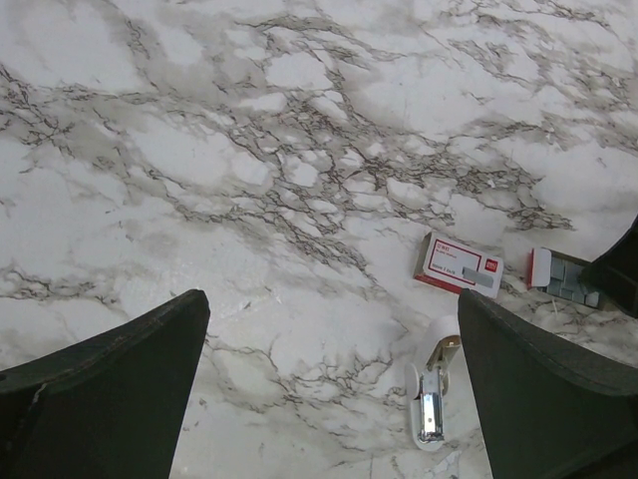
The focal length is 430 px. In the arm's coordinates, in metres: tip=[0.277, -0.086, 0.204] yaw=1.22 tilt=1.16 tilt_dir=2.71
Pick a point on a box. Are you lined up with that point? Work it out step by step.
Box: at (456, 266)
Where the gripper would land if lowered straight down: (291, 337)
Gap right in the picture: about 0.129 m
Gap up in the picture: about 0.057 m
Picture right, in the arm's axes = (cos(yaw), sin(yaw)) = (cos(1.22), sin(1.22)) = (0.344, 0.939)
Picture up, in the arm's axes = (-sin(yaw), cos(yaw)) = (-0.939, 0.344)
Move = gap right * picture right + gap up * picture up = 0.129 * (0.344, 0.939) + 0.057 * (-0.939, 0.344) = (-0.009, 0.141) m
Goal = tip + move = (0.277, -0.086) + (-0.009, 0.141) = (0.268, 0.055) m
Length of the move = sqrt((-0.009)^2 + 0.141^2) = 0.141 m
Lined up (within 0.02 m)? 0.141 >= 0.02, so no
